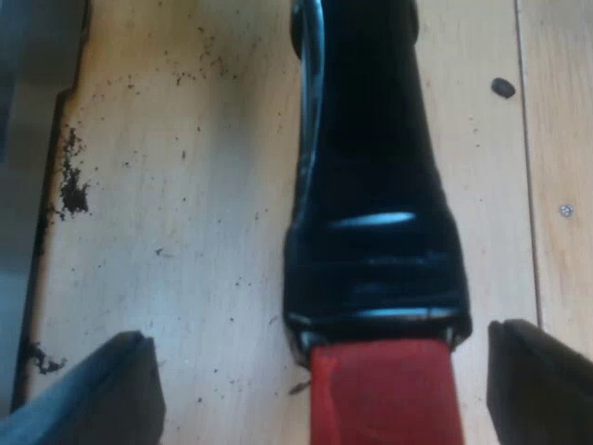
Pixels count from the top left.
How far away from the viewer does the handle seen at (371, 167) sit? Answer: Close to 9.7cm.
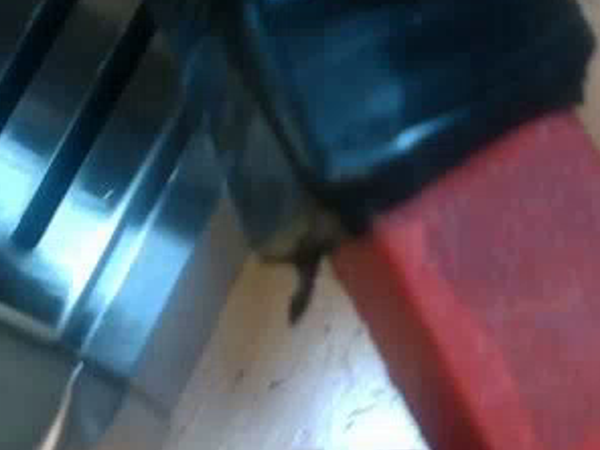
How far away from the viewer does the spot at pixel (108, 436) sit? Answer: Close to 22.5cm.
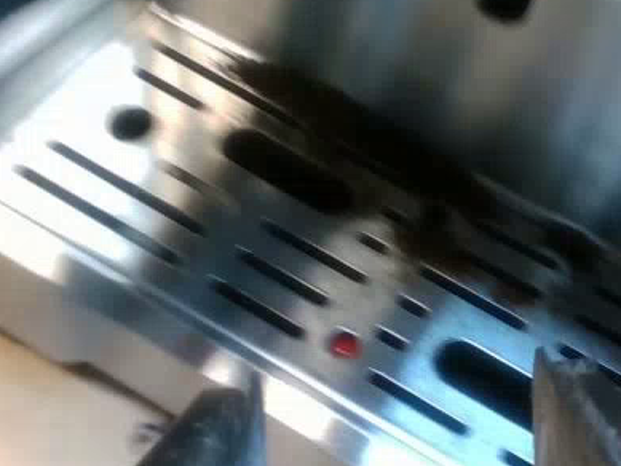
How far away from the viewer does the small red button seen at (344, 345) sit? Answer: Close to 32.2cm.
